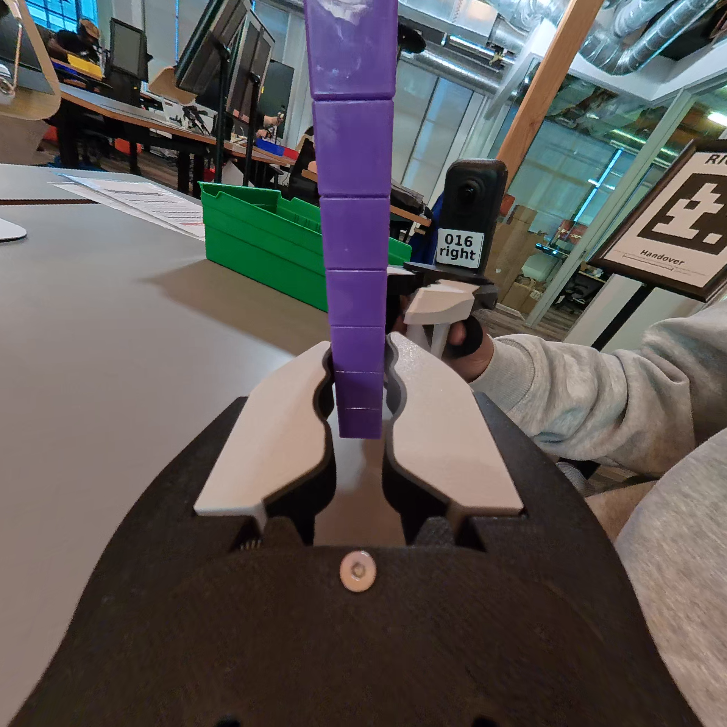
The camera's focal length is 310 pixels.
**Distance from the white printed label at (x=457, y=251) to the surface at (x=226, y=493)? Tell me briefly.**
~263 millimetres

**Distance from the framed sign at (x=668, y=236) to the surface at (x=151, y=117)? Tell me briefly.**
~2969 millimetres

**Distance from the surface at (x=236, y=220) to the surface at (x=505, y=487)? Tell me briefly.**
~458 millimetres

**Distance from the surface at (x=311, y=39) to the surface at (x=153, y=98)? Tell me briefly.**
~6162 millimetres

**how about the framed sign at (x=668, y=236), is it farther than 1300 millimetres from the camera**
No.

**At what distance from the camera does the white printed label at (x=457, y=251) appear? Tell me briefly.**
267 millimetres or so.

